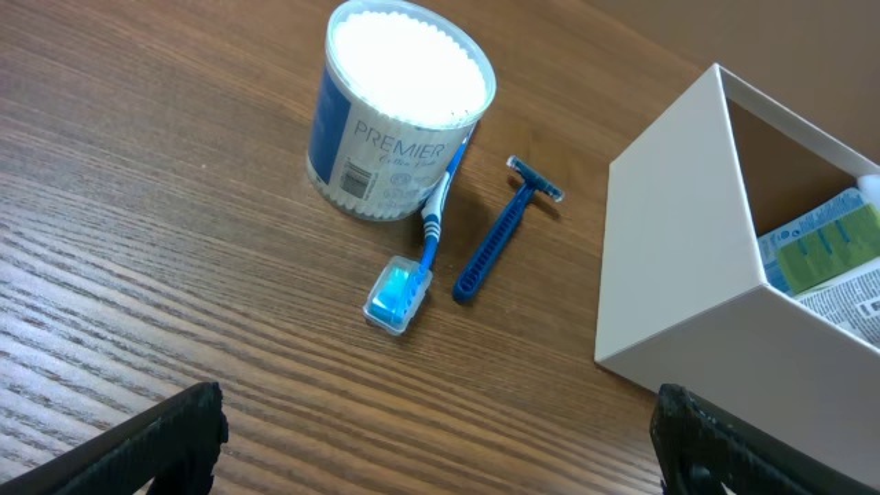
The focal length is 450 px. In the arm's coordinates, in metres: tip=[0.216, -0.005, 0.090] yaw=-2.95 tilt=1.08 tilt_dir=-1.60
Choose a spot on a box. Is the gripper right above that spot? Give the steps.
Box: pixel (732, 165)
Going straight down, the gripper lands at: (339, 468)
Error right in the image ≈ 0.157 m
Error up in the image ≈ 0.133 m
Image right, in the arm's axes = (cos(yaw), sin(yaw)) = (cos(-2.95), sin(-2.95)) = (-0.982, -0.190)
Image up, in the arm's axes = (-sin(yaw), cos(yaw)) = (0.190, -0.982)
Move = error right * image right + error up * image up = 0.157 * (-0.982, -0.190) + 0.133 * (0.190, -0.982) = (-0.129, -0.160) m
Goal = tip + move = (0.216, -0.005) + (-0.129, -0.160) = (0.087, -0.165) m
Length of the move = sqrt((-0.129)^2 + (-0.160)^2) = 0.206 m
Lined up (within 0.02 m)? 0.206 >= 0.02, so no
